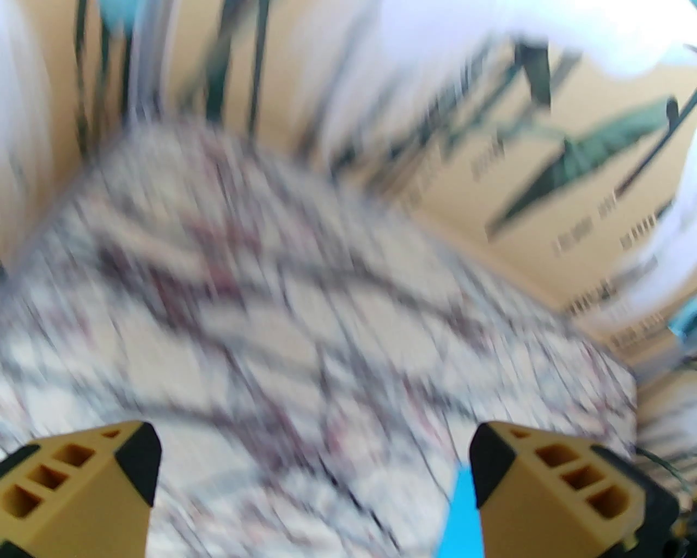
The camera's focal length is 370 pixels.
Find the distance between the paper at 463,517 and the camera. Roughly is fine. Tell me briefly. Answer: In camera coordinates, the paper at 463,517 has a depth of 0.31 m.
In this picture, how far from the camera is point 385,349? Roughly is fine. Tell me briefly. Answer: The estimated depth of point 385,349 from the camera is 0.37 m.
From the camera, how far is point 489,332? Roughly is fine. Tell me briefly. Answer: Measured from the camera, point 489,332 is 0.44 m away.
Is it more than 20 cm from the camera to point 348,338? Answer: Yes
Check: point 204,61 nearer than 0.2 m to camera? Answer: No
